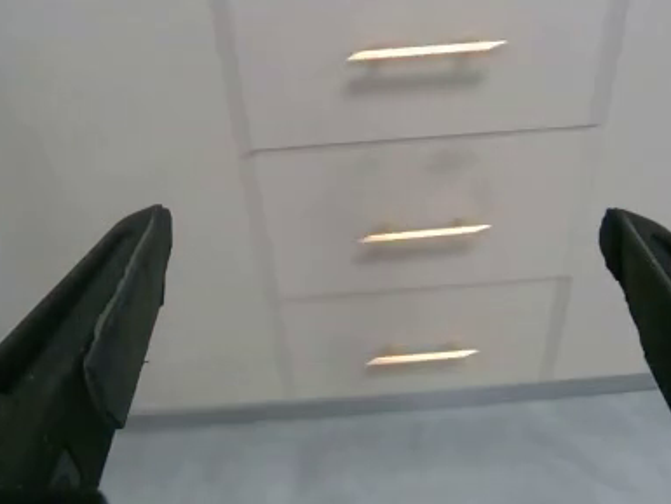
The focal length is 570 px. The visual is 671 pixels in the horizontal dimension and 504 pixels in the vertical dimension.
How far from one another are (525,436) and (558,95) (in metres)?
0.563

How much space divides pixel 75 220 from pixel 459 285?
483mm

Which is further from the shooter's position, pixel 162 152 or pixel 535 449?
pixel 535 449

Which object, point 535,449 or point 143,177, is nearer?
point 143,177

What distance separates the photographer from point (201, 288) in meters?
0.748

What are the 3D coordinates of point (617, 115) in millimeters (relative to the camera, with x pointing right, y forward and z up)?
(312, 616, 150)

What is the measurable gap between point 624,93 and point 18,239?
71.8cm

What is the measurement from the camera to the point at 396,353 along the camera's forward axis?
82.5 centimetres

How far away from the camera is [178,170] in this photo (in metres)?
0.643

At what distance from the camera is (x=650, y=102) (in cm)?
60.7

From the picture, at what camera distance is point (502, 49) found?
0.569 metres

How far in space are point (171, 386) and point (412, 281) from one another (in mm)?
397

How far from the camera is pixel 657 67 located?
583mm

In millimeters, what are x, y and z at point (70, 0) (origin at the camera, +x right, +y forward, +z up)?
(-247, 528, 235)

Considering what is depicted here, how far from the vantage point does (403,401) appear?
96.6 centimetres

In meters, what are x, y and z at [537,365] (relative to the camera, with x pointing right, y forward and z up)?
(0.303, 0.847, -0.169)

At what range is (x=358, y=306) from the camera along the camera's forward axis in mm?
772

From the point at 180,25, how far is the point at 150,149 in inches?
5.63

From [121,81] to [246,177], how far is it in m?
0.164

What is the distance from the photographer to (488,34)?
558mm

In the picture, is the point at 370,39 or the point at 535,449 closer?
the point at 370,39
